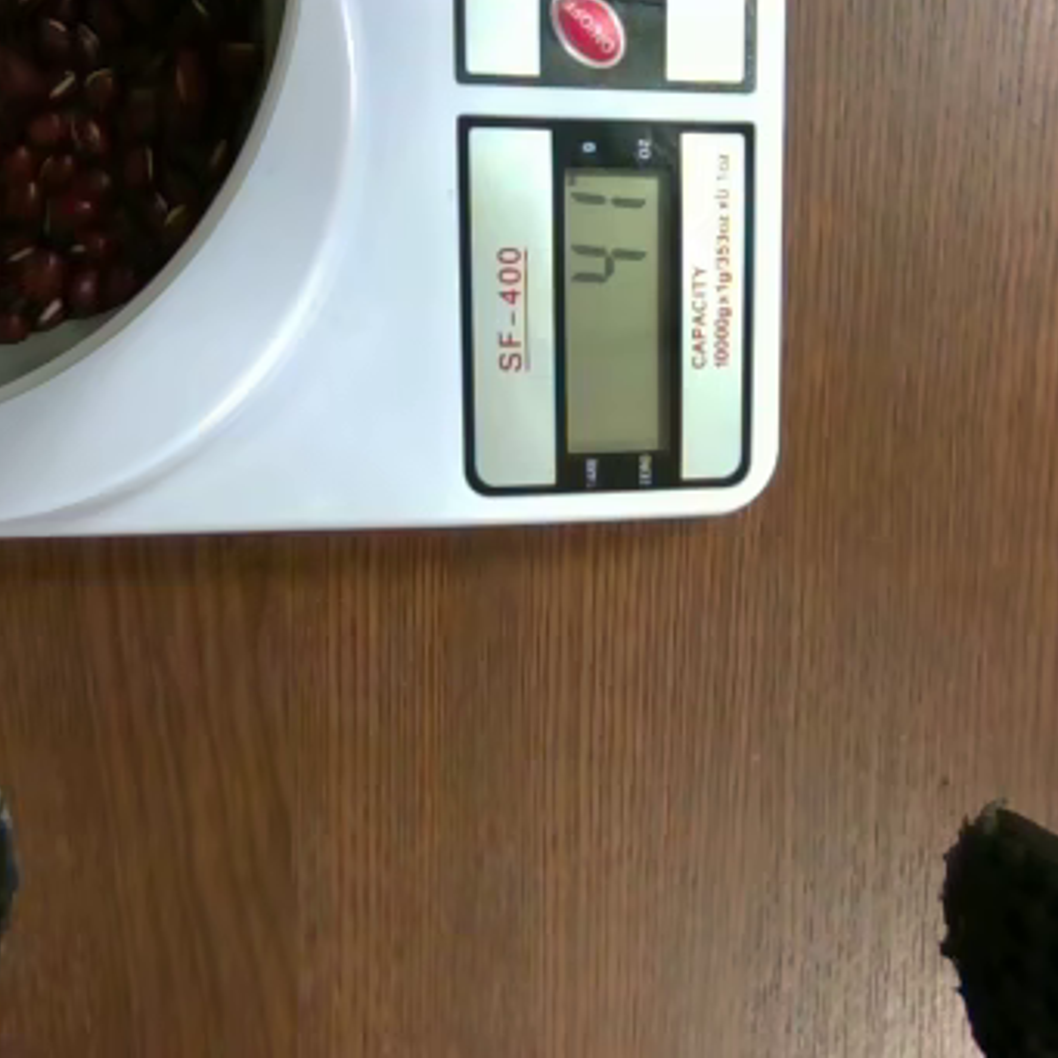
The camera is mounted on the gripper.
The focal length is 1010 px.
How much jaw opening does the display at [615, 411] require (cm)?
2 centimetres
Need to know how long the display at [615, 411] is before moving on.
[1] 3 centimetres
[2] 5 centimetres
[2]
